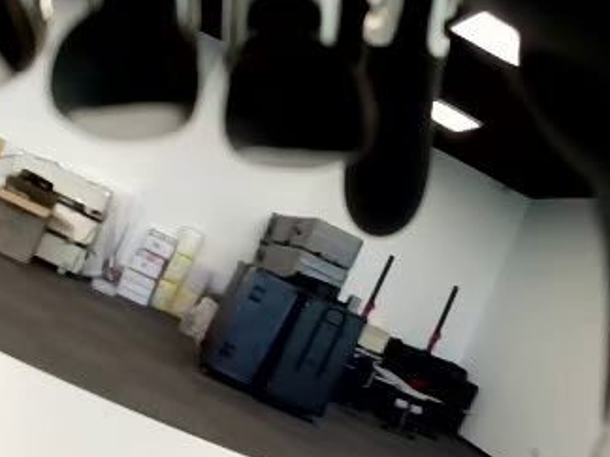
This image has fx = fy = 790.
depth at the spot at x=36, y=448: 0.401 m.
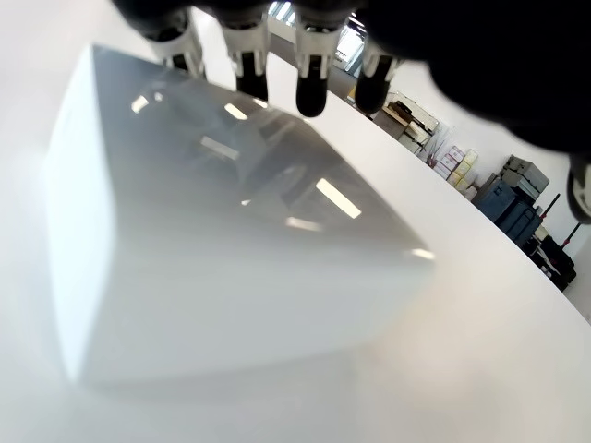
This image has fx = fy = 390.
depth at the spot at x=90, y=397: 0.052 m.
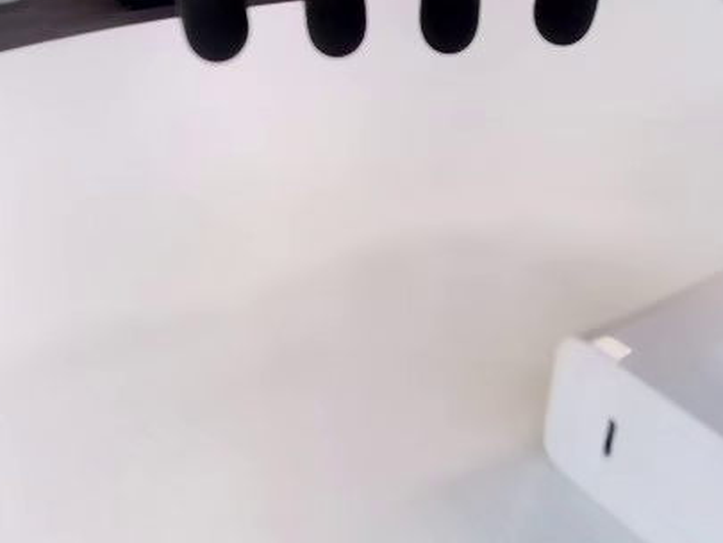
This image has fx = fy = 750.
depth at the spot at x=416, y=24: 0.477 m.
